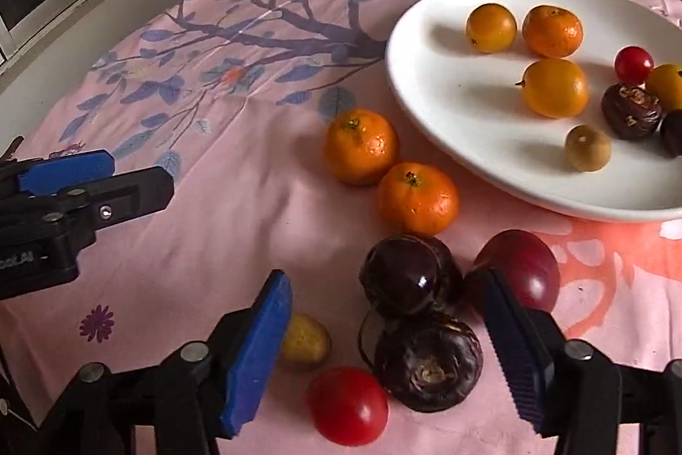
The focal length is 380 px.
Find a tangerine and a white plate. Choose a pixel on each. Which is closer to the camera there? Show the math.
Tangerine: pixel (360, 139), depth ≈ 18.8 cm
White plate: pixel (460, 94), depth ≈ 23.8 cm
Depths: 18.8 < 23.8
Answer: tangerine
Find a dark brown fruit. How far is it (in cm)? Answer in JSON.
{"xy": [633, 111], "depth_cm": 18.8}
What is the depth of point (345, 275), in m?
0.175
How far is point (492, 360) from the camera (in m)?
0.143
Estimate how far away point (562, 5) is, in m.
0.287
